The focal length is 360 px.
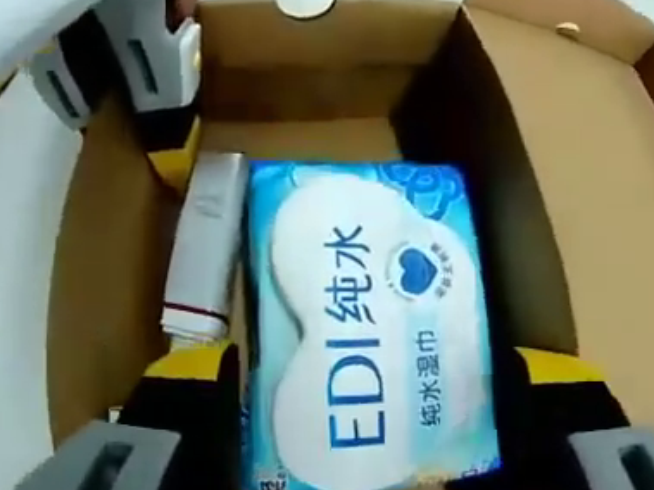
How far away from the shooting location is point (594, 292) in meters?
0.097

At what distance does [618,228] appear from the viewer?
109mm

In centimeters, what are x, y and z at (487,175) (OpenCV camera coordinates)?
(6.7, -2.8, 13.9)

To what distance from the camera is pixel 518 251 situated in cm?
12.1

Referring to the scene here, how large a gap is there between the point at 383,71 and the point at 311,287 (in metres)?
0.125

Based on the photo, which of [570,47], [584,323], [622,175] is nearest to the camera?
[584,323]

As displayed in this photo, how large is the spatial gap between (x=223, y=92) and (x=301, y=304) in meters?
0.135

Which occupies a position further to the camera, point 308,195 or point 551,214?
point 308,195

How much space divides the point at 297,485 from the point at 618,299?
127 millimetres

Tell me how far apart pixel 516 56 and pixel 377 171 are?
8.6cm

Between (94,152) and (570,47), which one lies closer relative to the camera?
(94,152)

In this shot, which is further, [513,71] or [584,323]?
[513,71]

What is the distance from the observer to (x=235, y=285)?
0.177m

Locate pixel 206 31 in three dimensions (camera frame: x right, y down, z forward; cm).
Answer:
(-6.1, -9.9, 14.6)

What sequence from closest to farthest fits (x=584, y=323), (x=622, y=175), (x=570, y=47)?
(x=584, y=323) < (x=622, y=175) < (x=570, y=47)

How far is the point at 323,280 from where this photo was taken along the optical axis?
122 millimetres

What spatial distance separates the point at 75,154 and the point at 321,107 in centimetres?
18.1

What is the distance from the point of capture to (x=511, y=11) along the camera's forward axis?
140mm

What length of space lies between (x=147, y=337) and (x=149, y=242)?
4.4 centimetres

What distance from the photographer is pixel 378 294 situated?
12.2 centimetres

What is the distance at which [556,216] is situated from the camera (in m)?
0.105

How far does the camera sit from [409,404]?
0.110 m

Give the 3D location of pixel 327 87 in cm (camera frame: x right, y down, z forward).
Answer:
(-0.1, -8.7, 18.9)
